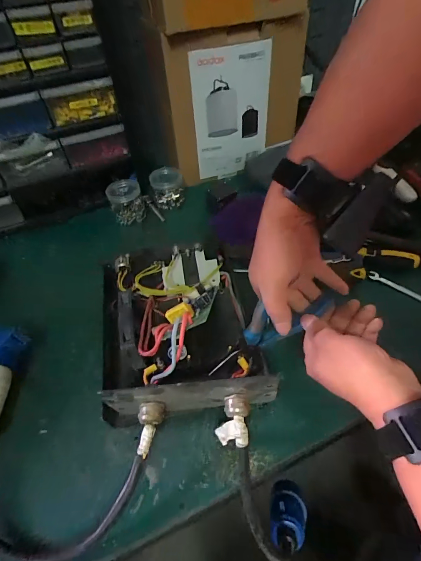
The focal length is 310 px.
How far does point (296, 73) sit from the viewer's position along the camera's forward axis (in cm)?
66.4

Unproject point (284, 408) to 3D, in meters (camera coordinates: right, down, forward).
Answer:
(0.085, 0.148, 0.365)

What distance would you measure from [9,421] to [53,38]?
0.53 metres

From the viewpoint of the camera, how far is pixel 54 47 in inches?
18.43

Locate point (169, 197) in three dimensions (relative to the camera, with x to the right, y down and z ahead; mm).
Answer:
(-81, -166, 629)

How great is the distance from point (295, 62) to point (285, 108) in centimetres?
11.5

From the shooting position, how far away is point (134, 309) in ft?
1.20

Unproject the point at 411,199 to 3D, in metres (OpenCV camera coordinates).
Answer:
(0.363, -0.147, 0.568)

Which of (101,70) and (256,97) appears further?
(256,97)

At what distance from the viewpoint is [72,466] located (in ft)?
1.13

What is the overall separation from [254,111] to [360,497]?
1110mm

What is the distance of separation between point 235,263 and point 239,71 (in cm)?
35.0

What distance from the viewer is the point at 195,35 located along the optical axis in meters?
0.51

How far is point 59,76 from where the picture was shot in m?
0.50

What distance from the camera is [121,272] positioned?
0.42m

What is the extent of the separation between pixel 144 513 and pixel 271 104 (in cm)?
77.9

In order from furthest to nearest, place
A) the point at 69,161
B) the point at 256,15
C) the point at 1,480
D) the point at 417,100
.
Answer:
the point at 69,161
the point at 256,15
the point at 1,480
the point at 417,100

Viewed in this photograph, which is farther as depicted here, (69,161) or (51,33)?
(69,161)

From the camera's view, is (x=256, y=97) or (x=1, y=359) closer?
(x=1, y=359)

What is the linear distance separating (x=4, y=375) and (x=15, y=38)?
0.46 meters

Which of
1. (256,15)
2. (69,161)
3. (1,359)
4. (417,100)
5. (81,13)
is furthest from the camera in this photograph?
(69,161)

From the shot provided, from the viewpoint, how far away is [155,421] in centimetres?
31.9

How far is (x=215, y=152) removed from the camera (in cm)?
67.0
